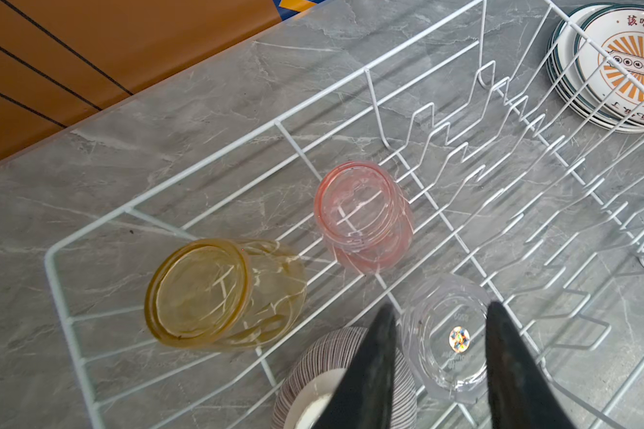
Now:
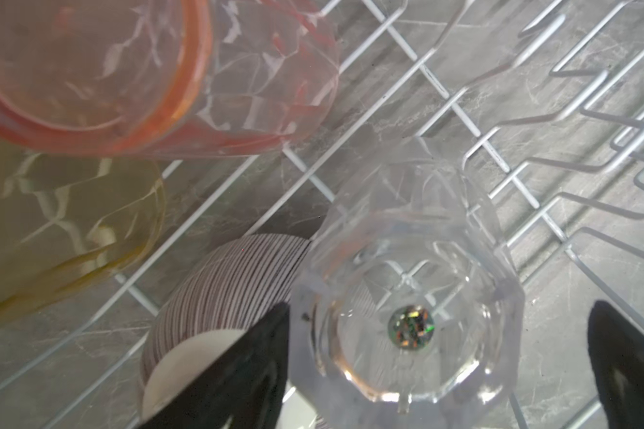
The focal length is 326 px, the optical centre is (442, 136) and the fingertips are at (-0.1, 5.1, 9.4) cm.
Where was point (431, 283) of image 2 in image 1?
[465, 317]
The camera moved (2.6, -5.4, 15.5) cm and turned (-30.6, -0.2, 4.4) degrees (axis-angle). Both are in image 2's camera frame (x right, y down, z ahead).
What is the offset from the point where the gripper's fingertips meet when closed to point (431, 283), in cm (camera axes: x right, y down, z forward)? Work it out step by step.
Same point in image 1: (465, 317)
Lens distortion: small, but non-square pixels can throw off triangulation
Depth ~ 9.2 cm
Right of the camera ~ -0.3 cm
Down from the camera ~ 3.9 cm
From the fingertips = (right, down, depth) - fingertips = (-0.3, 3.9, 9.2) - (-0.1, 5.1, 9.4) = (-0.2, -1.2, -0.2) cm
Between the fingers? maybe
